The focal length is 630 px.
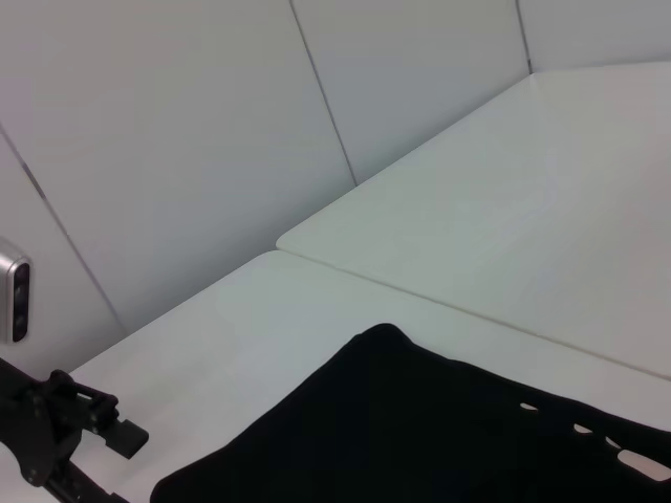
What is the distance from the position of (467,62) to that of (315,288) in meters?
0.532

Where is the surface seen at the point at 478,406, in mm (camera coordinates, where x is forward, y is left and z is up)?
(452, -97, -109)

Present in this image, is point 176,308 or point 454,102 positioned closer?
point 176,308

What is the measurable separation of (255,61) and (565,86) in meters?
0.480

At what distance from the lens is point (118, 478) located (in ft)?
1.753

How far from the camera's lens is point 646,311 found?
480mm

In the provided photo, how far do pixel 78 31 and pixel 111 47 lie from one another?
39mm

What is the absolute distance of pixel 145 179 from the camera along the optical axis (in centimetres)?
80.9

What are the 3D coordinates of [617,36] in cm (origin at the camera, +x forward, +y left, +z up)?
(94.2, -40.4, 31.9)

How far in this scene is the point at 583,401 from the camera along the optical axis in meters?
0.425

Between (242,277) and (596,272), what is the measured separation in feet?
1.421

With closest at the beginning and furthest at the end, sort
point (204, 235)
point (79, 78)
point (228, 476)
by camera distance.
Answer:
point (228, 476) < point (79, 78) < point (204, 235)

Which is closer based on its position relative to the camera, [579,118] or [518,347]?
[518,347]

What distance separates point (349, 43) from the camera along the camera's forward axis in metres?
0.917

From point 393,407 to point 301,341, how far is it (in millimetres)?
161

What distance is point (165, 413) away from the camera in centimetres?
59.7

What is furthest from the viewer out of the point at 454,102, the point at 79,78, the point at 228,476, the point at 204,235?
the point at 454,102

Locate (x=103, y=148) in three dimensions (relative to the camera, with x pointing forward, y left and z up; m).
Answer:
(0.773, 0.288, 0.127)

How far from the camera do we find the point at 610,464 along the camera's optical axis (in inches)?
14.70

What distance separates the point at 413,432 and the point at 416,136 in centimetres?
65.4

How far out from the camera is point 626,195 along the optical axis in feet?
2.100

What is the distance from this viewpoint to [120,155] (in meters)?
0.786
